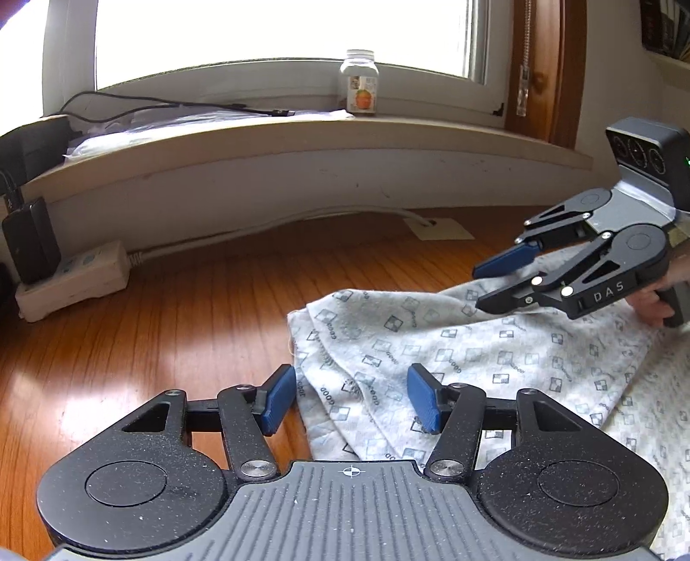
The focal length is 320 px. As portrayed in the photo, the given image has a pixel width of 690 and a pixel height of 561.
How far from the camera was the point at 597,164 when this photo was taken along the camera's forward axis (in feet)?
1.580

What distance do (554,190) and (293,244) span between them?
0.475 m

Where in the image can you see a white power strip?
(72,281)

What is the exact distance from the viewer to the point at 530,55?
1.190 feet

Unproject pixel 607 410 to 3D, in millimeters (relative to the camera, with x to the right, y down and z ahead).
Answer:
(149, 67, 135)

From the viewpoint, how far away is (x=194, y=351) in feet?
0.594

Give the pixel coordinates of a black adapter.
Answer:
(29, 241)

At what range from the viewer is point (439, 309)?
0.196m

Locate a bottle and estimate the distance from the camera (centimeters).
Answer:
[360,81], 31.3 centimeters

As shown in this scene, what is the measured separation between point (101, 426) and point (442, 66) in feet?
1.954

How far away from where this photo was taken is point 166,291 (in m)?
0.228

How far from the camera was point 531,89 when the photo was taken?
39.4cm

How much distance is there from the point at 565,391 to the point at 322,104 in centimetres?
39.8

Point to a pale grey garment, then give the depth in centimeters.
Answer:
[475, 358], 16.6 centimeters

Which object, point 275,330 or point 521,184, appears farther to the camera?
point 521,184

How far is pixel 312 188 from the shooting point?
33.1 cm

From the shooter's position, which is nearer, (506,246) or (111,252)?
(111,252)

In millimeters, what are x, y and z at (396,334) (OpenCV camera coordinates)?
(26, 22, 183)

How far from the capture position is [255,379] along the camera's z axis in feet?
0.550

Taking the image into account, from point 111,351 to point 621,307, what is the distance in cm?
40.9

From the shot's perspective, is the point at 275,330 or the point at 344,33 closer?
the point at 275,330
